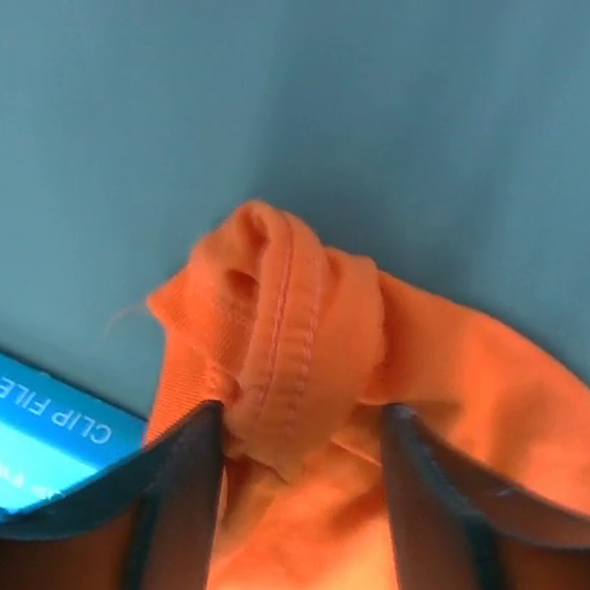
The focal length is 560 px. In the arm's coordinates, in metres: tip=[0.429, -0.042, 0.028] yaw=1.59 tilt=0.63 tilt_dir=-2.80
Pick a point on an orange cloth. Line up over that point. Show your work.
Orange cloth: pixel (290, 314)
Spot straight below the gripper: (300, 412)
Error right in the picture ≈ 0.004 m
Error up in the picture ≈ 0.032 m
Picture right, in the arm's axes = (cos(yaw), sin(yaw)) = (cos(1.59), sin(1.59)) = (-0.019, 1.000)
Picture up, in the arm's axes = (-sin(yaw), cos(yaw)) = (-1.000, -0.019)
Move = error right × picture right + error up × picture up = 0.004 × (-0.019, 1.000) + 0.032 × (-1.000, -0.019) = (-0.032, 0.003) m
Goal = tip + move = (0.429, -0.042) + (-0.032, 0.003) = (0.397, -0.039) m
Distance to move = √((-0.032)² + 0.003²) = 0.032 m
Lined up already (within 0.02 m)? 0.032 ≥ 0.02, so no
